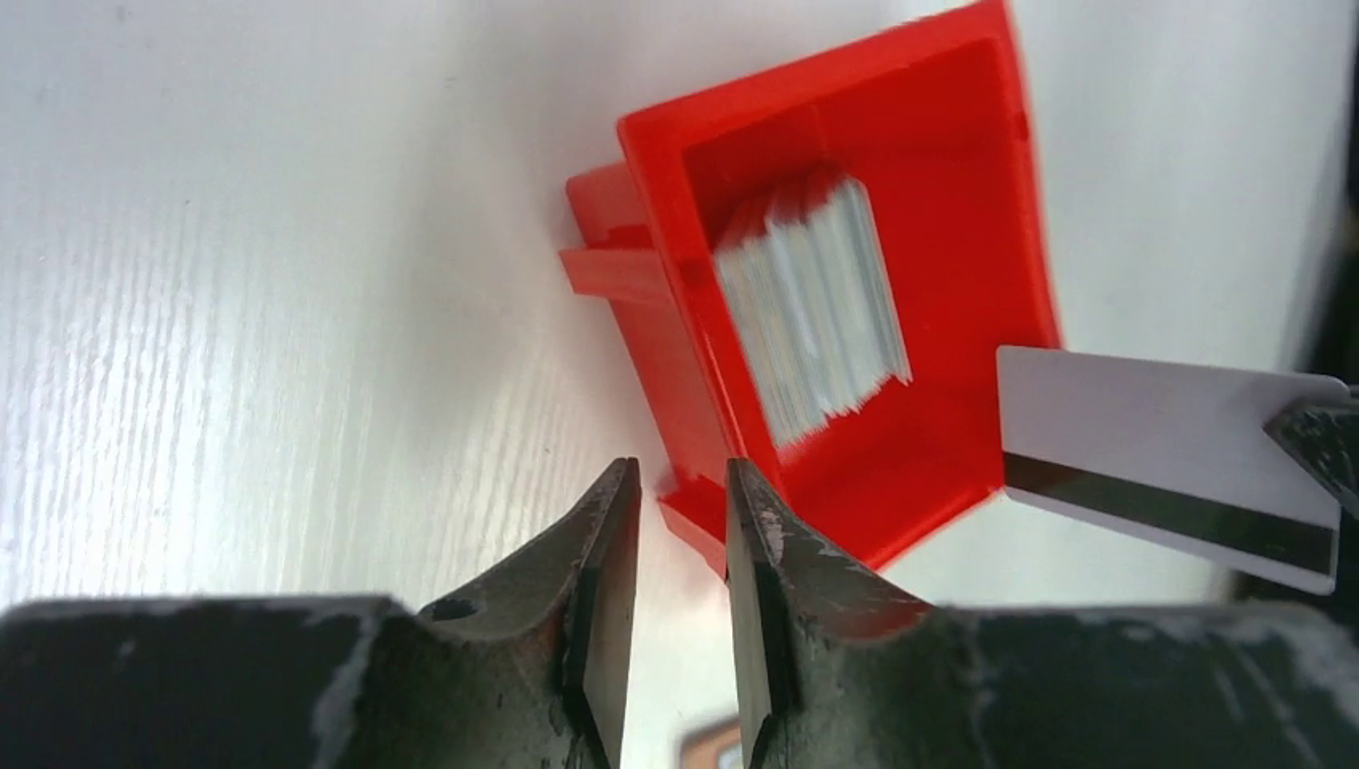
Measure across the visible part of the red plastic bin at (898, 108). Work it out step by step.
Actual size: about 12.6 cm
Opposite edges: (639, 378), (1043, 246)
Size in pixels = sqrt((1043 - 639)^2 + (378 - 246)^2) = 425 px
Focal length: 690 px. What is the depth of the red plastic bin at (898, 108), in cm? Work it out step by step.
Depth = focal length * actual size / size in pixels = 690 * 12.6 / 425 = 20.5 cm
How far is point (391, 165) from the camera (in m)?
0.19
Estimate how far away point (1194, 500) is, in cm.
17.8
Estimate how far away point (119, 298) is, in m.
0.16
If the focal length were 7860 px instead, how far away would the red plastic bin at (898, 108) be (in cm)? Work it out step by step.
Depth = focal length * actual size / size in pixels = 7860 * 12.6 / 425 = 233.0 cm
